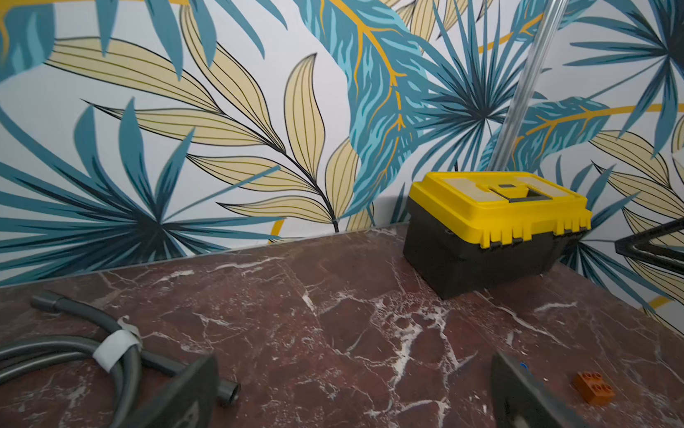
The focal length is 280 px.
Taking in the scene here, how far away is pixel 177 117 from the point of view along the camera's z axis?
0.43 metres

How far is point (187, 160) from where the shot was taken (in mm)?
464

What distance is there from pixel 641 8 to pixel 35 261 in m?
1.17

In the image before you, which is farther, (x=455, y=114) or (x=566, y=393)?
(x=455, y=114)

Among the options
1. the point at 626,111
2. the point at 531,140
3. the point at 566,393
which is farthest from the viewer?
the point at 531,140

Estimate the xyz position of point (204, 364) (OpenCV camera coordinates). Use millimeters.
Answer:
(-43, 44, 91)

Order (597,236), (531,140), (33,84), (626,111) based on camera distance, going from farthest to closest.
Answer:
(531,140)
(597,236)
(626,111)
(33,84)

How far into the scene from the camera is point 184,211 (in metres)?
0.50

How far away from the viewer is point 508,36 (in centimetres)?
65.5

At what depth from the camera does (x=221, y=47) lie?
1.354 ft

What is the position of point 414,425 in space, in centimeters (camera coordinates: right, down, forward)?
(8.4, 22.7, 32.4)

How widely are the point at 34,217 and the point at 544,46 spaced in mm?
1083

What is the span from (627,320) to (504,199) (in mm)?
365

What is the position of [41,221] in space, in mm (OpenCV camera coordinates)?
(-428, 9, 411)

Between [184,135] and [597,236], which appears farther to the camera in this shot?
[597,236]

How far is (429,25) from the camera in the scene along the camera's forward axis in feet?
1.79

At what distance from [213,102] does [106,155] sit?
165 mm

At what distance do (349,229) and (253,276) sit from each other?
28.0 centimetres

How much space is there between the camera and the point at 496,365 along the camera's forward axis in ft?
0.29

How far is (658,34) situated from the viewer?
1.711ft

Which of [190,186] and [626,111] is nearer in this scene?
[190,186]

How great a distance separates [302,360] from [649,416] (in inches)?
18.85

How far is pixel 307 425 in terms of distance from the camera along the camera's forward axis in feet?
1.02
